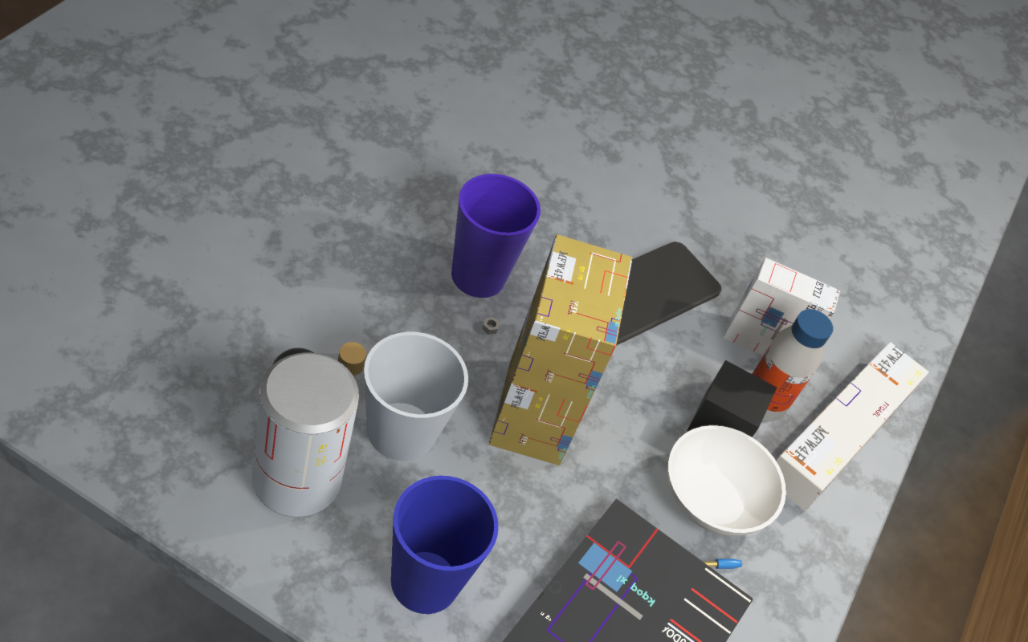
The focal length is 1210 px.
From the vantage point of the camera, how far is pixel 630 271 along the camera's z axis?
110.0 cm

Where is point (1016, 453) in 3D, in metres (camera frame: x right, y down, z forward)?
(0.875, 0.230, 2.103)

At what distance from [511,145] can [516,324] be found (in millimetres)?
222

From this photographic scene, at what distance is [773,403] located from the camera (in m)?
1.018

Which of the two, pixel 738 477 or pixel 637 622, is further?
pixel 738 477

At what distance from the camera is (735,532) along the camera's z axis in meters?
0.921

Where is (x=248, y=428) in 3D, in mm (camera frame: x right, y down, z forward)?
(-203, 82, 924)

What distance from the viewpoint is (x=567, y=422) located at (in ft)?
3.010

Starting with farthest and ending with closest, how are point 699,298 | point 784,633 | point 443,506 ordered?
point 699,298 > point 784,633 > point 443,506

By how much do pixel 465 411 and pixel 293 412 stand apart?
0.208m

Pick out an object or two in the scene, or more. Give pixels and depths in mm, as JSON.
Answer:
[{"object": "block", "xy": [734, 400], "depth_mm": 981}, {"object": "cap", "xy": [352, 357], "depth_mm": 965}]

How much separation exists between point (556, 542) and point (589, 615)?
0.074 metres

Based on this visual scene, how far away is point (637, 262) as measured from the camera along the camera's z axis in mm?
1109

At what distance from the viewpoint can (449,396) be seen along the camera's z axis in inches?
36.43

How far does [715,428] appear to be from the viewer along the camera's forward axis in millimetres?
978

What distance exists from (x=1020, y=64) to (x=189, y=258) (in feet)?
3.368

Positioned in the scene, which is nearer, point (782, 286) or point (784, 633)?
point (784, 633)

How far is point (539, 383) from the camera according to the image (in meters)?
0.888
